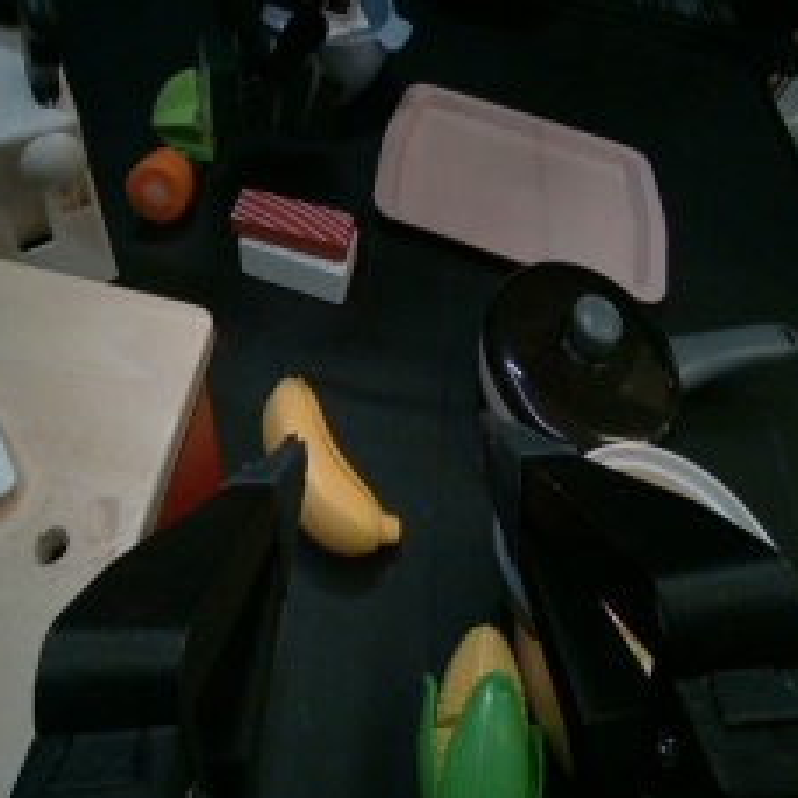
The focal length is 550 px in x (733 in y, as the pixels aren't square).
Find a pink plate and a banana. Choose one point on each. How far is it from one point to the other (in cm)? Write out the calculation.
Pink plate: at (526, 187), depth ≈ 47.6 cm
Banana: at (334, 467), depth ≈ 28.2 cm
Gap across the image ≈ 21.6 cm
Depth gap = 47.6 - 28.2 = 19.4 cm
Distance = sqrt(gap across the image^2 + depth gap^2) = sqrt(21.6^2 + 19.4^2) = 29.0 cm
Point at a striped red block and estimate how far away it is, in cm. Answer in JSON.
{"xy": [295, 239], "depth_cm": 36.7}
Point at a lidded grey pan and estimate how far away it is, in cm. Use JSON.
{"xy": [600, 358], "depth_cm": 30.7}
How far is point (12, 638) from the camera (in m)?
0.15
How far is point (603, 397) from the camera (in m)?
0.30
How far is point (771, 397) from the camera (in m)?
0.39
